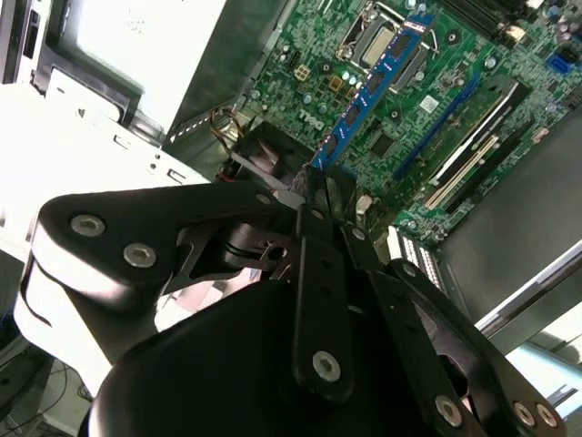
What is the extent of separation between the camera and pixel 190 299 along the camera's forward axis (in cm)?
47.5

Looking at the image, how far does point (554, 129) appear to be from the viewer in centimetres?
31.1

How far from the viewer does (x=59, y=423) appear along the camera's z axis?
6.653 feet

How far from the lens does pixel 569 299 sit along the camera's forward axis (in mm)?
214

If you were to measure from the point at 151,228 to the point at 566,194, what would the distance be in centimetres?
29.9

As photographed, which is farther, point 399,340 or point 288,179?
point 288,179

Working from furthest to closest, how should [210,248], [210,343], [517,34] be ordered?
1. [517,34]
2. [210,248]
3. [210,343]

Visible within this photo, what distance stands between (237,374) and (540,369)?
0.503 m

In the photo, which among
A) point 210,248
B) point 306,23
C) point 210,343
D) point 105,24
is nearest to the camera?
point 210,343

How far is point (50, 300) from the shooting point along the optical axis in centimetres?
7.4

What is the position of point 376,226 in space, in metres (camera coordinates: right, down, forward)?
(0.078, 0.009, 0.322)

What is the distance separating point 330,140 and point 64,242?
0.402ft

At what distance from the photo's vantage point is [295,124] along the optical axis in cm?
34.9

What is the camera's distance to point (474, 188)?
1.126 ft

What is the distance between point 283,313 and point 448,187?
299 millimetres

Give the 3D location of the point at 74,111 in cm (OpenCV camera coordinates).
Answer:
(-12.8, -6.2, 21.1)

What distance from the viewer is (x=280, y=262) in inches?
4.39

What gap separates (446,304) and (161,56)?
0.192 meters

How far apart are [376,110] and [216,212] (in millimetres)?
272

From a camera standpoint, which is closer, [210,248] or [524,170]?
[210,248]

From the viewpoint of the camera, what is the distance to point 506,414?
7.9 cm

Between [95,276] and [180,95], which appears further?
[180,95]

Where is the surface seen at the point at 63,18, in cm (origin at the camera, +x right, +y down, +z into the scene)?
(-12.7, -11.1, 19.9)
